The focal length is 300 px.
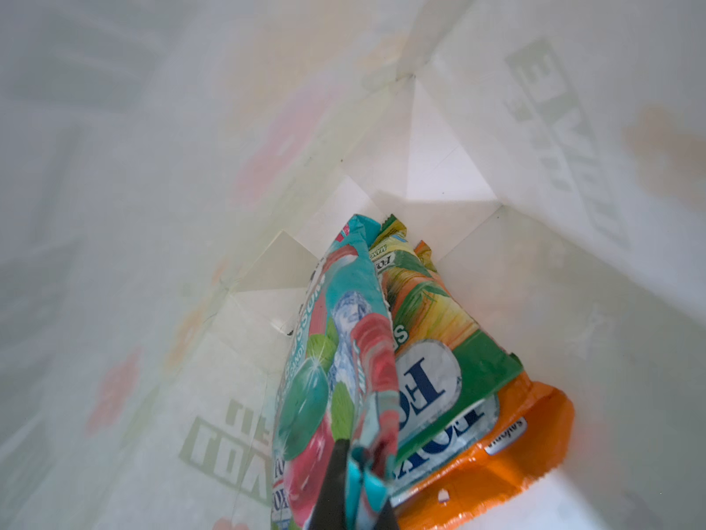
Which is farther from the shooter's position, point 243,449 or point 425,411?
point 243,449

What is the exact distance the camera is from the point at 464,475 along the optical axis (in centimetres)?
13.6

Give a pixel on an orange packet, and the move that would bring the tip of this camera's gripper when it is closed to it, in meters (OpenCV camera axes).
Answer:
(516,436), offset (0.077, 0.017, 0.042)

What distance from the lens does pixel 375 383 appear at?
9.0cm

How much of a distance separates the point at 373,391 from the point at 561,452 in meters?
0.101

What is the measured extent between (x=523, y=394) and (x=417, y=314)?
0.060 meters

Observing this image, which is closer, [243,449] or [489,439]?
[489,439]

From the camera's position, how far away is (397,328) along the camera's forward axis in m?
0.167

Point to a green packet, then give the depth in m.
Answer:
(438,330), 0.152 m

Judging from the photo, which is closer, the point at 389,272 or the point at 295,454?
the point at 295,454

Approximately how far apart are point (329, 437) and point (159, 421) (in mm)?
101

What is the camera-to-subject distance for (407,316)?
166 mm

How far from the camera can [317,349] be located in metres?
0.131

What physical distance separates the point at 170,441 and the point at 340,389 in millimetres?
104

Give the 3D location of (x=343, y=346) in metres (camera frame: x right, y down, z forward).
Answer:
(-0.004, 0.030, 0.115)

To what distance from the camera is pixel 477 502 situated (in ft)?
0.419

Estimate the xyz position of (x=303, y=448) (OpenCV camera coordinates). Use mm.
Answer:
(-20, 71, 118)

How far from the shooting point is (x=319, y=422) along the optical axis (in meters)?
0.116

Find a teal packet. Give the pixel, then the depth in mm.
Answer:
(341,367), 113 mm

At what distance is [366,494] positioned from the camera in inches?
2.59
